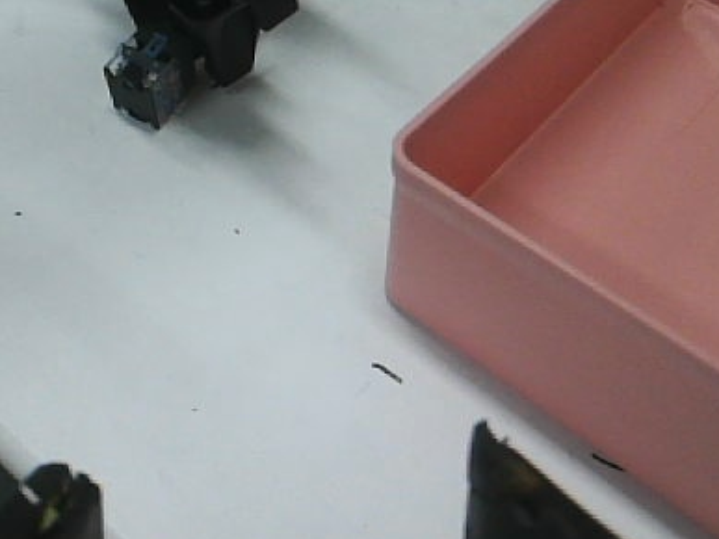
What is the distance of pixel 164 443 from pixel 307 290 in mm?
99

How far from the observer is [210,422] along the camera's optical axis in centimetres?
38.3

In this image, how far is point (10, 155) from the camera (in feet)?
1.47

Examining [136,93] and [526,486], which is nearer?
[526,486]

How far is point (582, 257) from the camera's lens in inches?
17.76

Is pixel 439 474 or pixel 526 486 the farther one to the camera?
pixel 439 474

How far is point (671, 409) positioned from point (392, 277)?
0.13 meters

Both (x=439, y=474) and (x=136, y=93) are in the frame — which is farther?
(x=136, y=93)

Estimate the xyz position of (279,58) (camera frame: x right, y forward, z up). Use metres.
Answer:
(-0.045, 0.512, 0.118)

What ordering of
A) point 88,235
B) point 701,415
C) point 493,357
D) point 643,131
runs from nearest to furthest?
point 701,415, point 493,357, point 88,235, point 643,131

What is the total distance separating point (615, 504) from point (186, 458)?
6.93 inches

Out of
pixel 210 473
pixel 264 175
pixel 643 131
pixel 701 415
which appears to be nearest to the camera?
pixel 701 415

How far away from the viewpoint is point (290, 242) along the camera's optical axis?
0.44m

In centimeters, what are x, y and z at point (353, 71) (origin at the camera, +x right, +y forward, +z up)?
(-0.3, 51.4, 11.0)

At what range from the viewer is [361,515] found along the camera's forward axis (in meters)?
0.37

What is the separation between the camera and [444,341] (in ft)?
1.37

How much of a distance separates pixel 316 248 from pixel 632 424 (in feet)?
0.53

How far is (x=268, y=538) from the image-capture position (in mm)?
359

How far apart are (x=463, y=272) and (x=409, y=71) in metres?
0.19

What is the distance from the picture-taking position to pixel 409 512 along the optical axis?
1.227 ft

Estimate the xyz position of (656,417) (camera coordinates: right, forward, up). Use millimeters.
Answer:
(108, 351, -54)

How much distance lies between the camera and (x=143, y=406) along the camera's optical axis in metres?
0.38

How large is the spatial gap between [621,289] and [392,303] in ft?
0.35
